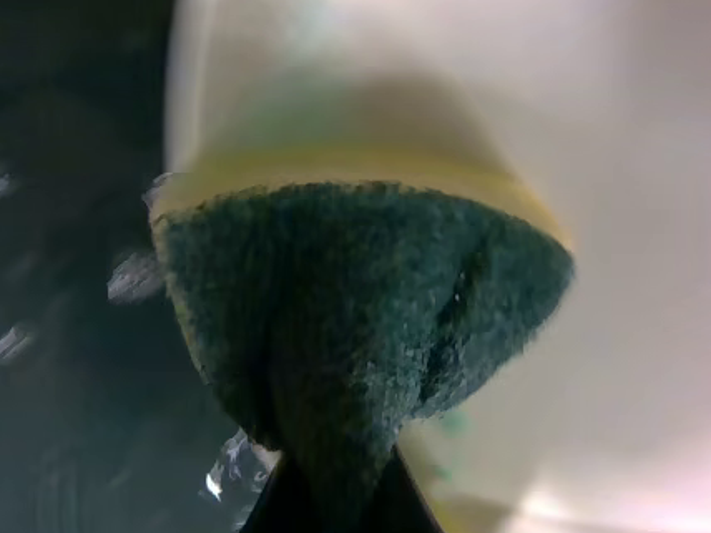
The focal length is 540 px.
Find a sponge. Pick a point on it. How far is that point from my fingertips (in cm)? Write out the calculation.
Where the fingertips would meet: at (341, 451), depth ≈ 9.5 cm
Sponge: at (369, 268), depth ≈ 7.9 cm
Forward = object depth − fingertip depth = 7.9 − 9.5 = -1.6 cm
Right of the fingertips ≈ 0.4 cm
Down from the fingertips ≈ -3.3 cm
Straight-line distance = √(forward² + right² + down²) = √((-1.6)² + 0.4² + (-3.3)²) = 3.7 cm
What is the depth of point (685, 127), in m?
0.083
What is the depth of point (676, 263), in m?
0.090
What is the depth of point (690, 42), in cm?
7.9
